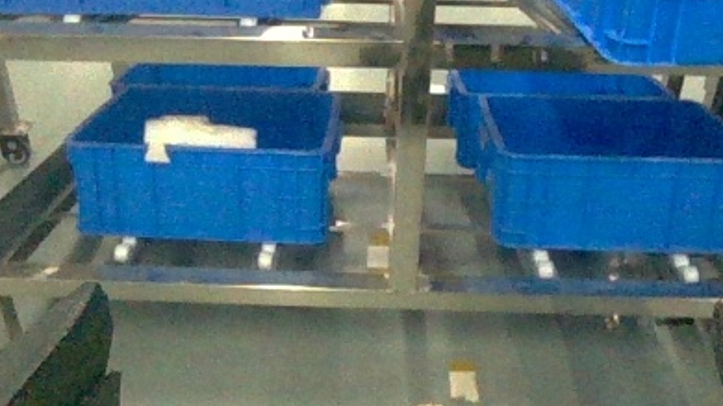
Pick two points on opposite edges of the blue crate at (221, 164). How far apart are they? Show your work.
Real span ≈ 41.8 cm
Edges: (69, 159), (333, 169)
Apparent span = √((333 - 69)² + (169 - 159)²) = 264 px
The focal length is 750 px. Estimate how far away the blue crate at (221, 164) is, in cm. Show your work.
Depth = focal length · real span / apparent span = 750 · 41.8 / 264 = 118.7 cm
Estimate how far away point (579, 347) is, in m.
1.39
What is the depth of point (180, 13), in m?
0.97
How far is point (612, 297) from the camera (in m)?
1.13
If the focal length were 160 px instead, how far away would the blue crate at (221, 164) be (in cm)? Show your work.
Depth = focal length · real span / apparent span = 160 · 41.8 / 264 = 25.3 cm
